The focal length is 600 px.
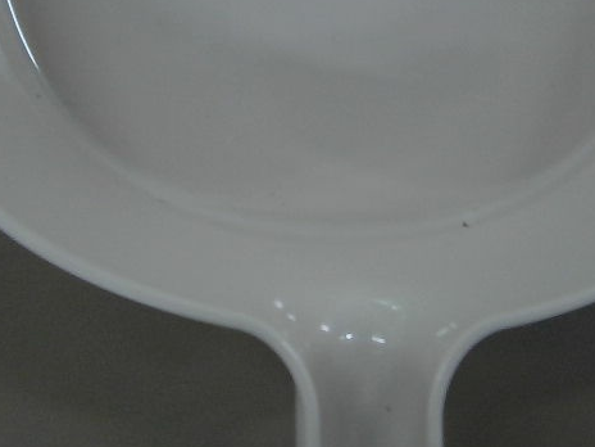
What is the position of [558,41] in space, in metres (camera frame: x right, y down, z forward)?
(0.080, -0.056, 0.179)

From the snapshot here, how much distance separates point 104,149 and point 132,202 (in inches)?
0.78

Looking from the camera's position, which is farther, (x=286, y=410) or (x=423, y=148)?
(x=286, y=410)

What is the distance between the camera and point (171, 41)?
0.581ft

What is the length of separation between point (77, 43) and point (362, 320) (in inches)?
4.46

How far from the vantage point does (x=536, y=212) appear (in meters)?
0.168

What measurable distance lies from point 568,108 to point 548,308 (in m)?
0.070

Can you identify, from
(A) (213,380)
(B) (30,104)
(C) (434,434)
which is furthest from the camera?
(A) (213,380)

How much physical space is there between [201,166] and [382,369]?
3.06 inches

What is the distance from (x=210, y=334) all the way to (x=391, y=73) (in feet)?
0.342

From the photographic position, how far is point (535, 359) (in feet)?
0.699

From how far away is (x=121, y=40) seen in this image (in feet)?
0.576

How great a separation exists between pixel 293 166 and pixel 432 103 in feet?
0.153

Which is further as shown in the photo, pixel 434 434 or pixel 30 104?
pixel 30 104

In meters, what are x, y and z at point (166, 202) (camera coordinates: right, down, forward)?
(-0.037, -0.006, 0.171)

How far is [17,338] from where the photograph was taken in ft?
0.661

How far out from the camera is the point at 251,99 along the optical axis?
0.178 m

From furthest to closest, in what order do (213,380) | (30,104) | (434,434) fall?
1. (213,380)
2. (30,104)
3. (434,434)

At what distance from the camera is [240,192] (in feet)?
0.574

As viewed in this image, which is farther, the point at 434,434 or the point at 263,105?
the point at 263,105

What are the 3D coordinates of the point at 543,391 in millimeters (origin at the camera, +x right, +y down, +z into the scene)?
(89, 60, 214)

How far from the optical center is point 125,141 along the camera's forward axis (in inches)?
6.85

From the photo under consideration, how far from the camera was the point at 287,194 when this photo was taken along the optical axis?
0.576 ft
